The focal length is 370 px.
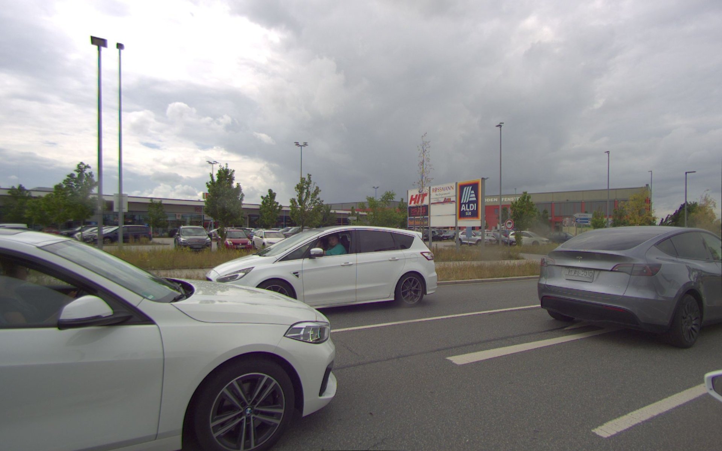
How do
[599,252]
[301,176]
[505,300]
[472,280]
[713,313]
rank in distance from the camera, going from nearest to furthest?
[599,252] < [713,313] < [505,300] < [472,280] < [301,176]

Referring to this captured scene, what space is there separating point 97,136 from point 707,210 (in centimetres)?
6948

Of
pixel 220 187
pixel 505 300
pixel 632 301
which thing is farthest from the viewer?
pixel 220 187

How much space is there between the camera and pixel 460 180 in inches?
927

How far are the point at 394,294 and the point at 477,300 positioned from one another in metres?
1.99

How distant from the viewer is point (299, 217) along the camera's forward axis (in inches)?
916

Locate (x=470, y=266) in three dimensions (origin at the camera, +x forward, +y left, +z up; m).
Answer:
(13.83, -3.98, -1.39)

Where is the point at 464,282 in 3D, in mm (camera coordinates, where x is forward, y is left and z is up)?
(11236, -3075, -1587)

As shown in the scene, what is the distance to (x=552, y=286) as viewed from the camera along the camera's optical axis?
5633 mm

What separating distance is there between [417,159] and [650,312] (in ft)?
53.9

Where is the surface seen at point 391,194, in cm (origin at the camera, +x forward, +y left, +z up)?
(1871, -139, 162)

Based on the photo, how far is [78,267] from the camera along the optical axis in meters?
2.13

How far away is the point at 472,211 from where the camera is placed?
74.2 feet

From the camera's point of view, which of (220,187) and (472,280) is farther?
(220,187)

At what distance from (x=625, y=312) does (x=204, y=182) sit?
2058 centimetres

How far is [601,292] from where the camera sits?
5030mm

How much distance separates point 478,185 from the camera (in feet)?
73.0

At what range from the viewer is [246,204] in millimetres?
76405

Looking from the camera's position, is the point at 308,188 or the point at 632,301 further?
the point at 308,188

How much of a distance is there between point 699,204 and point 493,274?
5953cm

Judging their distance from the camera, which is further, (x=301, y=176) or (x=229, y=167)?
(x=301, y=176)

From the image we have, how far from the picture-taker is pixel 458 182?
23.7m

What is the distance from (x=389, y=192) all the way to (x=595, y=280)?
14009mm
